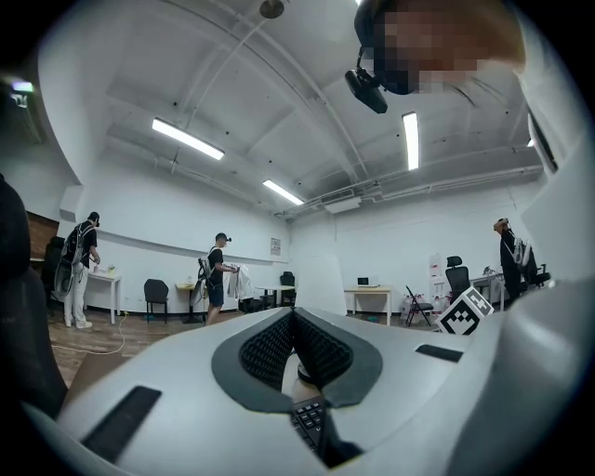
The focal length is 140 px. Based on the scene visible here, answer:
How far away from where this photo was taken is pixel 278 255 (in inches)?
193.08

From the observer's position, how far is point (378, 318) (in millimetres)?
2785

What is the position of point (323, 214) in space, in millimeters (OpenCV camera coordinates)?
(968, -817, 4717)

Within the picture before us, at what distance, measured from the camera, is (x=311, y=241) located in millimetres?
4818

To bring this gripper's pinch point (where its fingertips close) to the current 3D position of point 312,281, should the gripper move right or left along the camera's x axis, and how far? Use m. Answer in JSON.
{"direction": "right", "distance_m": 0.039}

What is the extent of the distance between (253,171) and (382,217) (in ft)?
11.490

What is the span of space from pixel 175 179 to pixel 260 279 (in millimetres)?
3588

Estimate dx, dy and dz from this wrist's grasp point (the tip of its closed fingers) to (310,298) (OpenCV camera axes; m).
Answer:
(0.033, 0.113, 0.252)

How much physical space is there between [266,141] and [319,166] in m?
1.381

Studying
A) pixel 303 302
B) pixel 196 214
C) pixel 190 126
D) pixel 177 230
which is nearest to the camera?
pixel 303 302

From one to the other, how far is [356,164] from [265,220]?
3.186 m

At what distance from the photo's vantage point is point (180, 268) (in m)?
2.574

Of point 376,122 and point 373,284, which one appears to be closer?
point 376,122

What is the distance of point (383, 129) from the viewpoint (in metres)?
2.086

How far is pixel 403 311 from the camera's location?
254.6 centimetres

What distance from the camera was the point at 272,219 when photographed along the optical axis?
4.884 metres

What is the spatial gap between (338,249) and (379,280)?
4.795 ft

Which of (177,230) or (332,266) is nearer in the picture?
(332,266)

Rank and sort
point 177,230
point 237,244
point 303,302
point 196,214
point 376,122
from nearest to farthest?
1. point 303,302
2. point 376,122
3. point 177,230
4. point 196,214
5. point 237,244

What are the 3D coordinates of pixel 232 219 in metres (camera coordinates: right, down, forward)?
(-1.746, -0.505, 3.687)

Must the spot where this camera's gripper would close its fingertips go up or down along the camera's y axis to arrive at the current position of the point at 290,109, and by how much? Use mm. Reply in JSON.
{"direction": "up", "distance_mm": 2190}

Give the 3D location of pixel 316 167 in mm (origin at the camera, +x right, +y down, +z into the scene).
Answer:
(508, -1723, 3200)

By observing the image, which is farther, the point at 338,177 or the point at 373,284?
the point at 338,177

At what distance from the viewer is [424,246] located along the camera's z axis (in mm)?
2693

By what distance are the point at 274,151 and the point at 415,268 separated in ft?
13.840

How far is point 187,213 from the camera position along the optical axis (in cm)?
275.9

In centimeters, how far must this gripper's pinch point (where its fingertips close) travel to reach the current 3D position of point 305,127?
293.3
